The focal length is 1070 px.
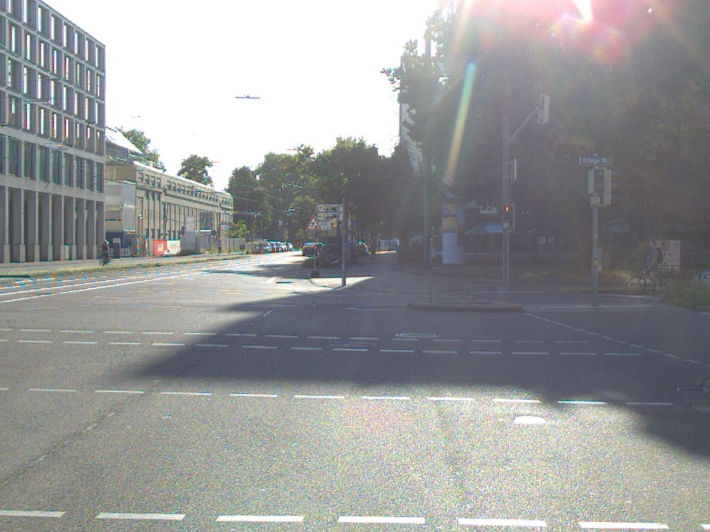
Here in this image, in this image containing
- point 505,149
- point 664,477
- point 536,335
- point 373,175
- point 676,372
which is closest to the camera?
point 664,477

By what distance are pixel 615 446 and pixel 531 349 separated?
26.1 ft

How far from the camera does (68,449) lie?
27.3 feet

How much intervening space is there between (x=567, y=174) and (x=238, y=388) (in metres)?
33.6

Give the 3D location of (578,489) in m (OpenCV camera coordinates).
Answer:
(1.49, 1.42, 7.09)

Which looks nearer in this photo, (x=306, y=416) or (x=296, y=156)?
(x=306, y=416)

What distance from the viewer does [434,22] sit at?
5096 cm

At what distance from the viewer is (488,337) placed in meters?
18.4

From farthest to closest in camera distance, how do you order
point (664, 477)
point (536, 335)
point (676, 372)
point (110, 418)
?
point (536, 335) → point (676, 372) → point (110, 418) → point (664, 477)

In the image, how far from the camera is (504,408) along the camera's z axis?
10708 mm

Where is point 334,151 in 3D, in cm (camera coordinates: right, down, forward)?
(-151, -811, 7940)

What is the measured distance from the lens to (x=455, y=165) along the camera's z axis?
49.7 metres

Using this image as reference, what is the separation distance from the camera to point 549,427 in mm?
9743

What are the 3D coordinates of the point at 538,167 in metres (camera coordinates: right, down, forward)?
(7.57, -3.88, 44.02)

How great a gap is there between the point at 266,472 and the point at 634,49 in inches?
1510

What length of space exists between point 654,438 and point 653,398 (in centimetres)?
264

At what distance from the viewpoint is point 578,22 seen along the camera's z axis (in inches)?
1779

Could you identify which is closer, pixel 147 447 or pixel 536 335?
pixel 147 447

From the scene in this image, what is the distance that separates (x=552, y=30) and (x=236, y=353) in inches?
1252

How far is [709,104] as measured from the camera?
41.3 metres

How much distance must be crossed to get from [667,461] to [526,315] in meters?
14.8

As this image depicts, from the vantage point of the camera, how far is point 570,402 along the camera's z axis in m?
11.2
